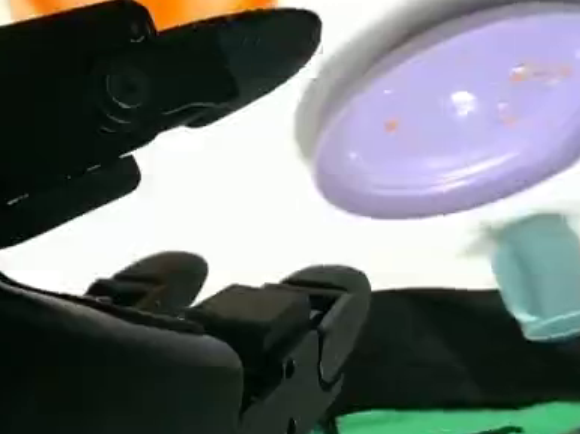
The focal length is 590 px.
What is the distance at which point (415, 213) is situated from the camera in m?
0.442

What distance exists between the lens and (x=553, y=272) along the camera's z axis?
1.749ft

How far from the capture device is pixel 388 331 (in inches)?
35.97

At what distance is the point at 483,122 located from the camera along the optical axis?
0.388 m

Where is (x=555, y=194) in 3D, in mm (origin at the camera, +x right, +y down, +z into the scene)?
(230, -19, 526)

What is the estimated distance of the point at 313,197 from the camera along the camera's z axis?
0.442 m

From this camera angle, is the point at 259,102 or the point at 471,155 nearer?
the point at 259,102

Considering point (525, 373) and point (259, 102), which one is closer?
point (259, 102)

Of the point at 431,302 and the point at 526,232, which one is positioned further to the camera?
the point at 431,302

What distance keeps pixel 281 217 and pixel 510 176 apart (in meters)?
0.169

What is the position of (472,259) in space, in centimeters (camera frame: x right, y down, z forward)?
(18.7, 4.4, 61.9)

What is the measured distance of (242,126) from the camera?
35.0cm

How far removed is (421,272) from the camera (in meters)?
0.624

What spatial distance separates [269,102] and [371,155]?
0.089 meters

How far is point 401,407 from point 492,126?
593mm

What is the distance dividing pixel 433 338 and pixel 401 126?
0.627m

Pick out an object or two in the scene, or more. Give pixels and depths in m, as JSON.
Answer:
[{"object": "lilac plate", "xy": [477, 110], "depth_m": 0.375}, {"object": "light blue mug", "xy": [544, 275], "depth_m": 0.533}]

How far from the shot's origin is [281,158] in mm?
387
